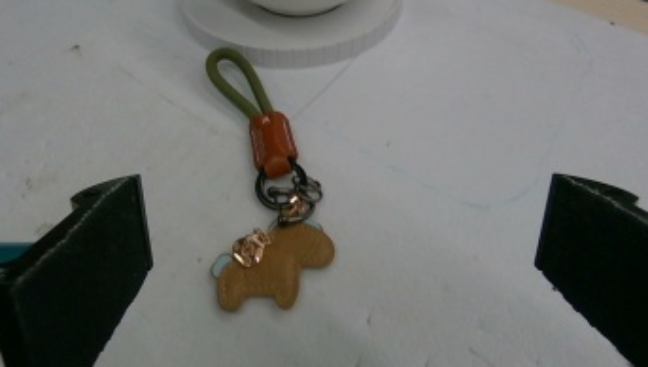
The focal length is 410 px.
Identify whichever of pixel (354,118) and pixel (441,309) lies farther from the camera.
Pixel (354,118).
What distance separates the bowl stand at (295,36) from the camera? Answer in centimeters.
26.4 centimetres.
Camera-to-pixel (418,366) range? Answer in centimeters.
17.0 centimetres.
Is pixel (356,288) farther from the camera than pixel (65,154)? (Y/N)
N.
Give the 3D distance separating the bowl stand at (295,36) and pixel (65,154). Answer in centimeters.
15.6 centimetres.
